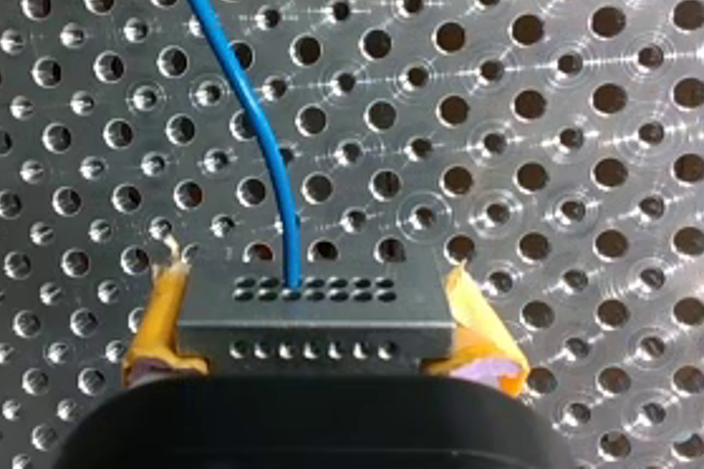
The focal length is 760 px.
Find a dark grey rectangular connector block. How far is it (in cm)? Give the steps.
Location: (364, 321)
Edges: (180, 317), (450, 317)
Apparent size = 450 - 180 = 270 px
Actual size ~ 4.3 cm
Distance = focal length * actual size / apparent size = 760 * 4.3 / 270 = 12.1 cm
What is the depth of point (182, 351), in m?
0.123
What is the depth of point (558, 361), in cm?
22.0
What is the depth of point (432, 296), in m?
0.125
